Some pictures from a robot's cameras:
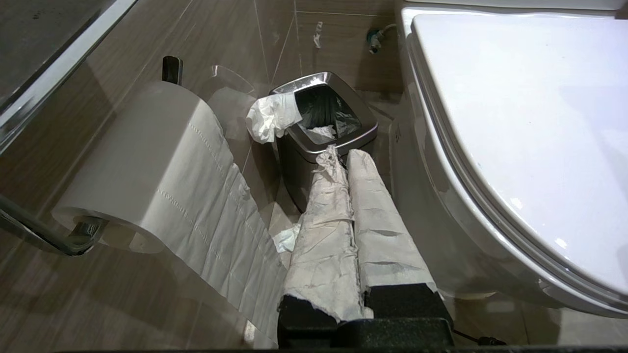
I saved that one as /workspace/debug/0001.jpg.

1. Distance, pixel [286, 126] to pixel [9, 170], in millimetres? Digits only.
476
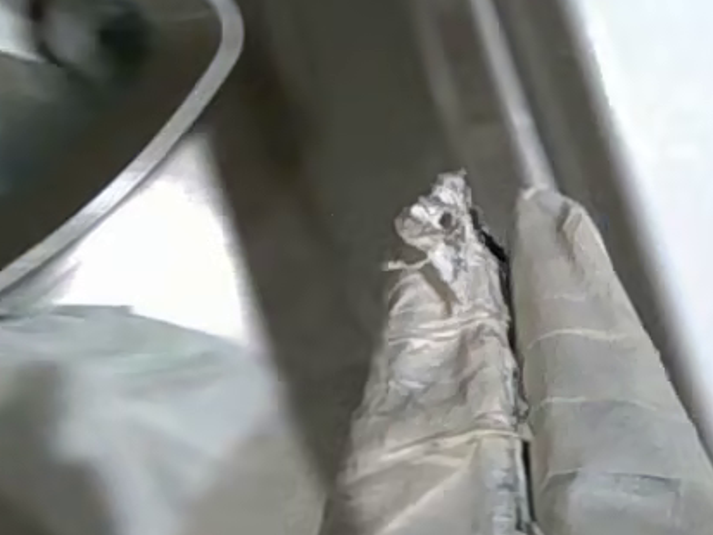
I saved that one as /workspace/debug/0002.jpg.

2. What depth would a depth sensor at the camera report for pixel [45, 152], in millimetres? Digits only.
445
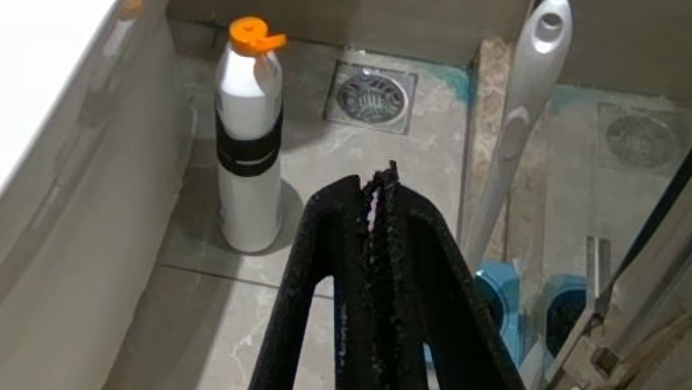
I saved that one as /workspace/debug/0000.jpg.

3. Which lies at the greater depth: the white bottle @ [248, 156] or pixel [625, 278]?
white bottle @ [248, 156]
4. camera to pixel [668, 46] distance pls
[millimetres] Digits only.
938
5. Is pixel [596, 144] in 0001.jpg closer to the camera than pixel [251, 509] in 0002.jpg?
Yep.
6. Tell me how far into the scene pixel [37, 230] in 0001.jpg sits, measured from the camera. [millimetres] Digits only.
137
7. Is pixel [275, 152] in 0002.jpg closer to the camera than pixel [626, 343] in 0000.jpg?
Nope.
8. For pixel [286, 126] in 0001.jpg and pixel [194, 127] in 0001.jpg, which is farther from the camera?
pixel [286, 126] in 0001.jpg
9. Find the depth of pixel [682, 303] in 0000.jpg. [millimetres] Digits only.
402
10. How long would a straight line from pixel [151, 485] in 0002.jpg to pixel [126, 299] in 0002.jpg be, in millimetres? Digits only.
121
